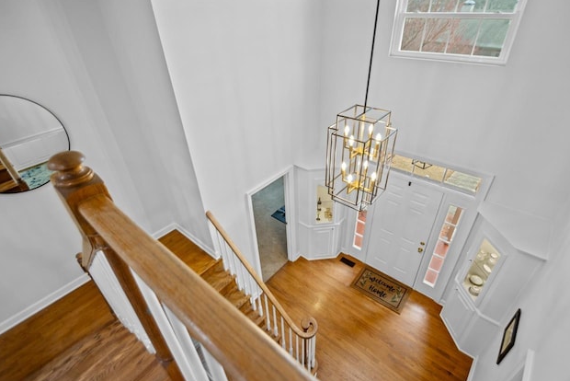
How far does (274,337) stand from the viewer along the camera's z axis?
11.3ft

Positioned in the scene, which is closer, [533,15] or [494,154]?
[533,15]

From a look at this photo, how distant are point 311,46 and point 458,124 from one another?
213cm

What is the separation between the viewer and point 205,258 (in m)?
3.54

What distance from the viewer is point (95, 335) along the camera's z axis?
196cm

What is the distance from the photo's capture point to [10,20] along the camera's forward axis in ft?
7.02

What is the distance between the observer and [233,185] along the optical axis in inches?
139

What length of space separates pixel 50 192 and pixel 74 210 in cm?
232

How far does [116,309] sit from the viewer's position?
180 cm

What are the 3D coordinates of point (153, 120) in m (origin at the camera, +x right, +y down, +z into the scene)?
(-1.35, -0.72, 2.95)

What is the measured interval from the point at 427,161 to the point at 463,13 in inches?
66.8

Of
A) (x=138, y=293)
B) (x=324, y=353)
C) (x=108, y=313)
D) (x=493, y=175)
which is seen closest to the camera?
(x=138, y=293)

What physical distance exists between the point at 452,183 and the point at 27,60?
15.4 feet

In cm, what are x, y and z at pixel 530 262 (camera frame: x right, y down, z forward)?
(251, 74, 294)

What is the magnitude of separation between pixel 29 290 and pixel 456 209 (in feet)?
16.6

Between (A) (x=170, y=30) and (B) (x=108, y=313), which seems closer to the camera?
(A) (x=170, y=30)

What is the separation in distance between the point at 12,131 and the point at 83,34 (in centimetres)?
99

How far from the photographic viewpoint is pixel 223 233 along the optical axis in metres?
3.05

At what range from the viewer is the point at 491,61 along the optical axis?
3.01 metres

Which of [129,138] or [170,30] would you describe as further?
[129,138]

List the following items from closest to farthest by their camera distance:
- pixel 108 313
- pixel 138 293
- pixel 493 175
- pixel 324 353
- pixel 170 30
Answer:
pixel 138 293, pixel 170 30, pixel 108 313, pixel 493 175, pixel 324 353

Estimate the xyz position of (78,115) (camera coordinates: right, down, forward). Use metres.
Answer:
(-1.90, -0.69, 2.65)

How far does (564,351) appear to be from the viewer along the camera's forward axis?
168 centimetres
